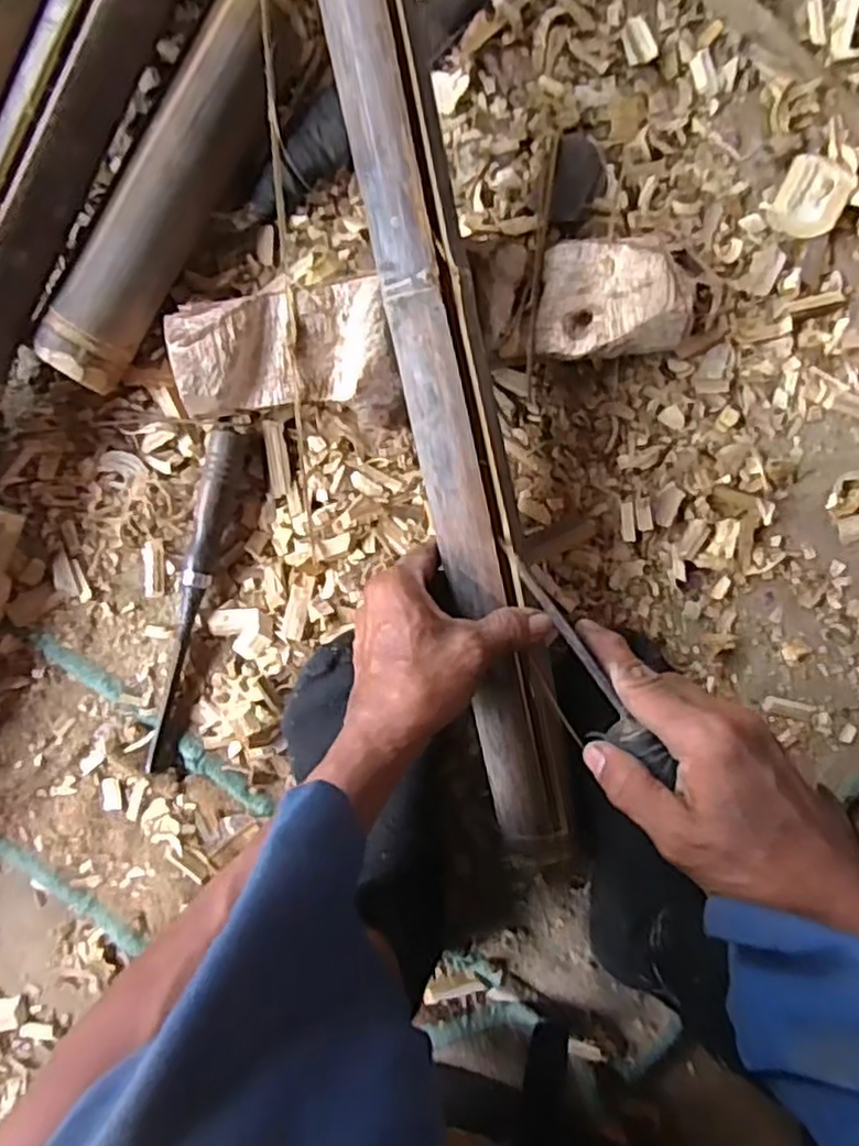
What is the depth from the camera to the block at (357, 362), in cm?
49.8
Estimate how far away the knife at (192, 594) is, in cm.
52.1
